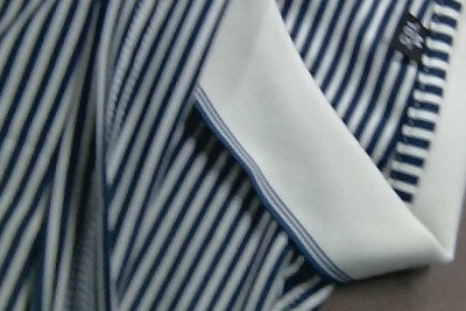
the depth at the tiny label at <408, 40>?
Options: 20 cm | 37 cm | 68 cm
20 cm
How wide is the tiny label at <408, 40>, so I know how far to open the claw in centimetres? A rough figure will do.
1 cm
